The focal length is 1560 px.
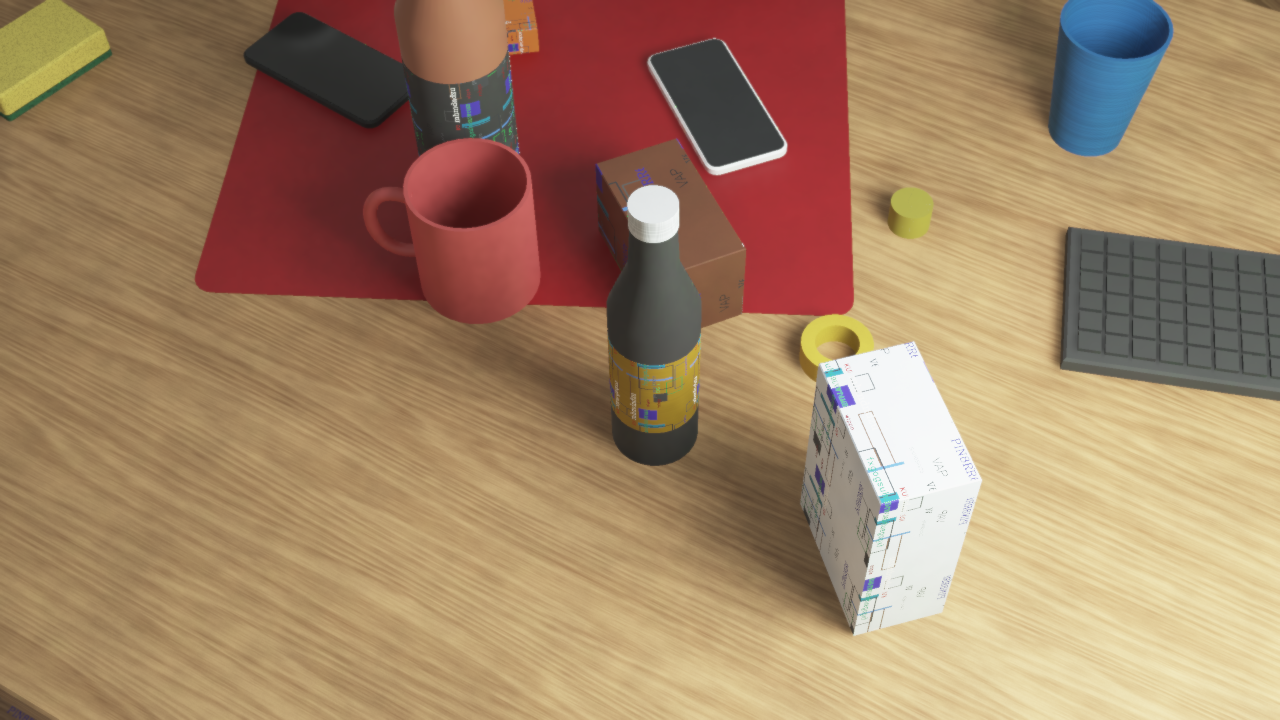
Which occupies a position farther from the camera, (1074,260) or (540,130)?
(540,130)

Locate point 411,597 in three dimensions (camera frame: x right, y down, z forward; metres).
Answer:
(-0.148, 0.154, 1.013)

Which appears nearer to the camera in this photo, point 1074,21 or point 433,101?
point 433,101

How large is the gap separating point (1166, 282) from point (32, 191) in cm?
87.5

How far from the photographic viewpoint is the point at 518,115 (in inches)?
50.36

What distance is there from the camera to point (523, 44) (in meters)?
1.316

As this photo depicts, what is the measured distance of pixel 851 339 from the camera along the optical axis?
1124 millimetres

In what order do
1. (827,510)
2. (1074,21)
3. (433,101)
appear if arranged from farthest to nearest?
1. (1074,21)
2. (433,101)
3. (827,510)

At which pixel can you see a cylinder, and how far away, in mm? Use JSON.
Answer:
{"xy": [910, 213], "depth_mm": 1178}

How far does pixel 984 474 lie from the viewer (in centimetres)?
106.4

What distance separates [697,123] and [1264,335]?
0.459 meters

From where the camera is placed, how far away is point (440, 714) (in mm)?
963

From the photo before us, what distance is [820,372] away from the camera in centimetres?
92.7

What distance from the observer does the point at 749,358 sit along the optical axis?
112.6 cm

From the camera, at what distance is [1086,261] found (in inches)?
45.50

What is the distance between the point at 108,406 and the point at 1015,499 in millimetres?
636

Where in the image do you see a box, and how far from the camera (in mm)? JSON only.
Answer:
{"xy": [886, 487], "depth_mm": 873}

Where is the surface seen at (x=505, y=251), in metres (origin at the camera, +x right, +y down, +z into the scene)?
(-0.094, -0.076, 1.096)

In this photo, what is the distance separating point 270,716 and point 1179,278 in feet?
2.321
